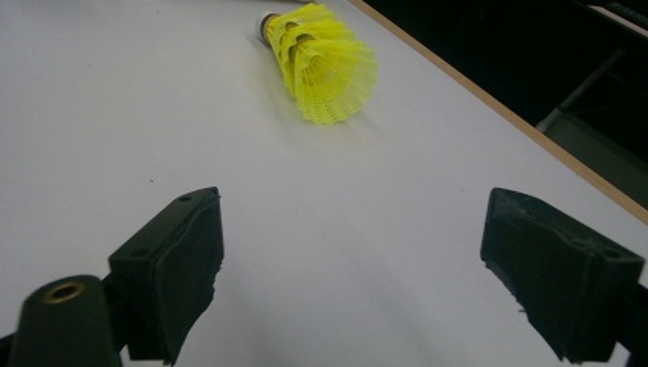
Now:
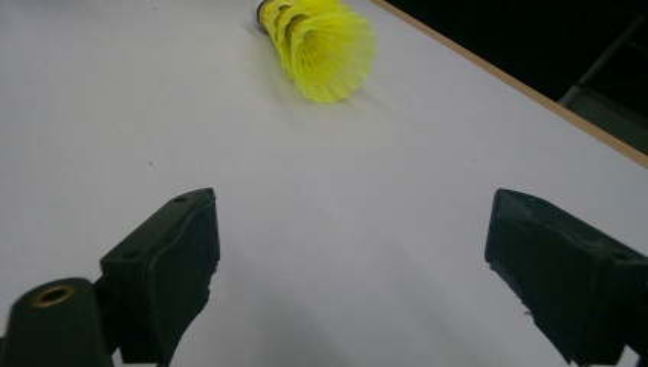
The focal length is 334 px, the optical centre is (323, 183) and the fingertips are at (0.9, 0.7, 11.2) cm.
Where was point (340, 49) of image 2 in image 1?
[341, 71]
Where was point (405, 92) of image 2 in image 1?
[401, 116]
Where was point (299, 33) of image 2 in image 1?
[305, 56]
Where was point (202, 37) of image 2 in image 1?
[205, 46]
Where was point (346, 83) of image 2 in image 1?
[345, 105]
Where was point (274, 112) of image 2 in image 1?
[274, 130]
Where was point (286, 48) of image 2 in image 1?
[290, 67]
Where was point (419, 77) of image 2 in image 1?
[414, 100]
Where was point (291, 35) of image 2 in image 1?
[295, 54]
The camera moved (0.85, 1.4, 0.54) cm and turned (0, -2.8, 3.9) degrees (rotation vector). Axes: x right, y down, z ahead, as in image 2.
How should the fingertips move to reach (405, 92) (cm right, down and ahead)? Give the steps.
In image 1: (401, 116)
Lens distortion: small
Without the rotation = (401, 116) rotated by (0, 2.8, -3.9) degrees = (414, 109)
Shift in y = 109 - 92 = 17 px
Pixels from centre = 109 - 183 = -74 px
Depth = (focal length * move down - pixels from centre * move ahead) / shift = (334 * 1.4 - (-74) * 0.54) / 17 = (467.6 - (-39.96)) / 17 = 507.56 / 17 = 29.9 cm
Right of the camera = (x - centre x) * depth / focal length = (405 - 323) * 29.9 / 334 = 7.3 cm
Down from the camera = (y - centre y) * depth / focal length = (92 - 183) * 29.9 / 334 = -8.1 cm
Offset = (right, down, depth) - fingertips = (7.3, -8.1, 29.9) - (0.9, 0.7, 11.2) = (6.4, -8.8, 18.7) cm
Would closing now pinch that exact spot? no
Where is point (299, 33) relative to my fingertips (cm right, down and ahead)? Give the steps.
In image 1: (305, 56)
Lens distortion: small
Without the rotation = (305, 56) rotated by (0, 2.8, -3.9) degrees = (313, 57)
Shift in y = 57 - 33 = 24 px
Pixels from centre = 57 - 183 = -126 px
Depth = (focal length * move down - pixels from centre * move ahead) / shift = (334 * 1.4 - (-126) * 0.54) / 24 = (467.6 - (-68.04)) / 24 = 535.64 / 24 = 22.3 cm
Right of the camera = (x - centre x) * depth / focal length = (299 - 323) * 22.3 / 334 = -1.6 cm
Down from the camera = (y - centre y) * depth / focal length = (33 - 183) * 22.3 / 334 = -10.0 cm
Offset = (right, down, depth) - fingertips = (-1.6, -10.0, 22.3) - (0.9, 0.7, 11.2) = (-2.5, -10.7, 11.1) cm
Would closing now pinch that exact spot? no
